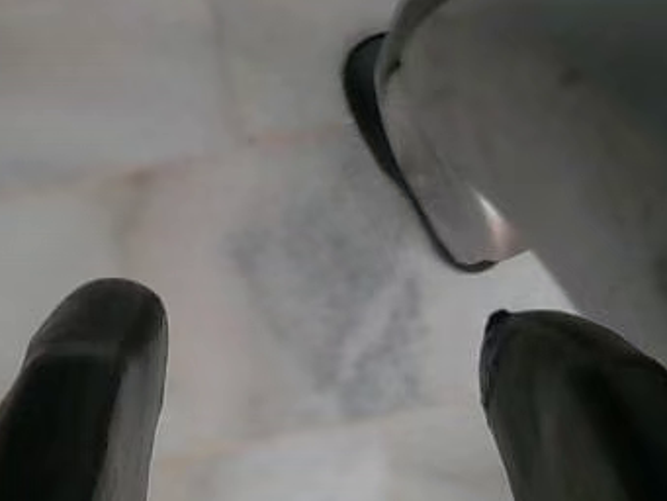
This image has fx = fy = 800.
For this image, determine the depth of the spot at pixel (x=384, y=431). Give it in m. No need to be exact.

0.67 metres

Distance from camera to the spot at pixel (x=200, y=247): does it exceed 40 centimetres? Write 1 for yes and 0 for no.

1

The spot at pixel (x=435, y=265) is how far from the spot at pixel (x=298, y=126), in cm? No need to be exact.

15 centimetres

